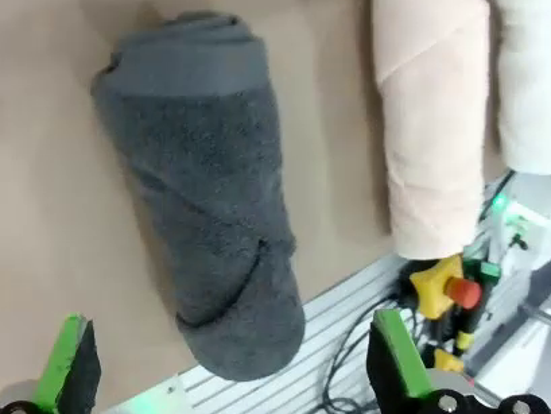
Q1. Estimate, in the real 3D scene, the distance from point 61,34 to the dark grey towel at 206,197. (Unit: cm) Answer in JSON.
A1. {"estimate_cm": 11.0}

Q2. Estimate, in the real 3D scene, the distance from point 359,35 to point 517,99. (Unit: cm) Answer in JSON.
A2. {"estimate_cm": 19.7}

Q3. Estimate, in the real 3D scene, the distance from point 503,372 to point 523,62. (Unit: cm) Answer in JSON.
A3. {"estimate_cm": 84.4}

Q4. Estimate, in the real 3D scene, the distance from point 505,182 to point 416,289. (Unit: cm) Answer in JSON.
A4. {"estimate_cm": 27.4}

Q5. Tell me how far into the scene the dark grey towel at 206,197 sits, measured from the camera. (Unit: cm) Answer in JSON.
A5. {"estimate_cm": 20.9}

Q6. How far does the camera sit from point 503,372? (Unit: cm) Answer in JSON.
A6. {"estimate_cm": 100.3}

Q7. What distance is point 523,62 from the camera at? (Unit: cm) Answer in JSON.
A7. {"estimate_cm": 39.9}

